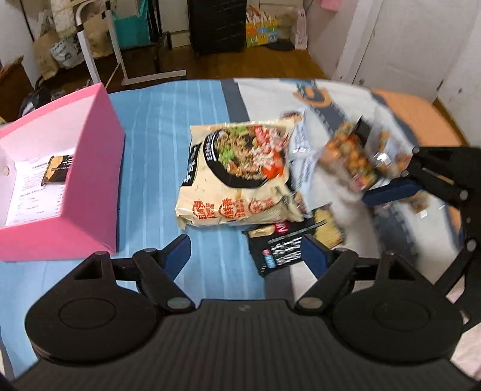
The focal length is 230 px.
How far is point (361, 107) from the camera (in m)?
0.41
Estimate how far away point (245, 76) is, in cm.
118.8
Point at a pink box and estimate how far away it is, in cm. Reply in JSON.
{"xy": [90, 196], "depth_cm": 19.7}
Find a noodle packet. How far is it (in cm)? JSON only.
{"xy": [237, 177], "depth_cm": 25.0}
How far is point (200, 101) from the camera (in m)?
0.39
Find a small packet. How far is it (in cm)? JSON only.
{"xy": [59, 164], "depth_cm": 28.1}
